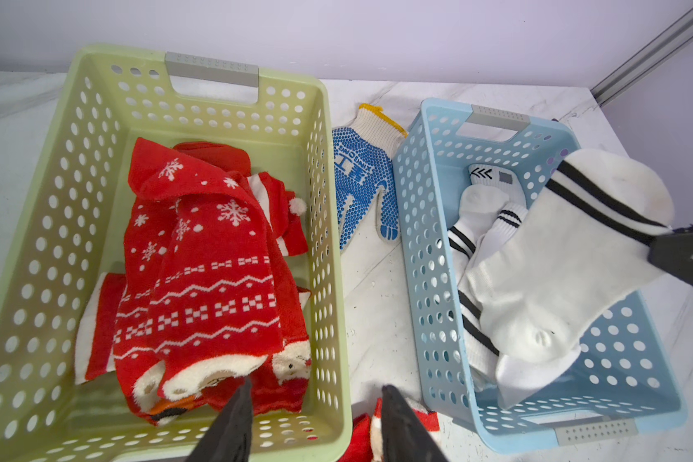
With the gripper as reference, the white sock at pixel 493,176 sits to the right.
Measured in the wrist cam image, the green basket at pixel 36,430's vertical distance from the end effector's aim line is 9.7 cm down.
The range from the camera to the green basket is 18.2 cm.
In the gripper's forward direction, the gap from the tips to the glove measures 31.1 cm.
To be level with the white sock at pixel 493,176, the gripper must still advance 30.5 cm.
With respect to the gripper tips, the lateral displacement of the glove is 5.9 cm right.
The lateral shift required before the jaws line up with the green basket is 18.6 cm left.
In the wrist camera frame, the gripper points at the glove by going up.
